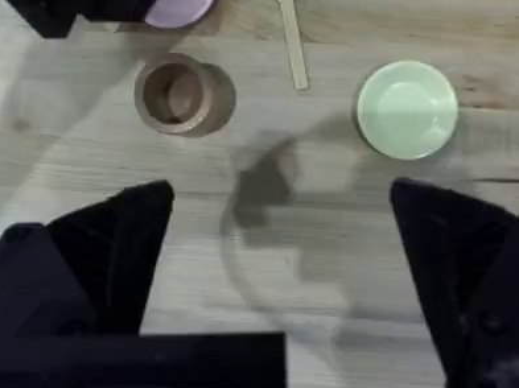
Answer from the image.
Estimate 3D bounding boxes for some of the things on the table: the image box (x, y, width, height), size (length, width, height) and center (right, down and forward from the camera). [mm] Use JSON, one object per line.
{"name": "brown cup", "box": [135, 54, 100, 83], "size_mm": [65, 56, 59], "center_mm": [-55, -72, 373]}

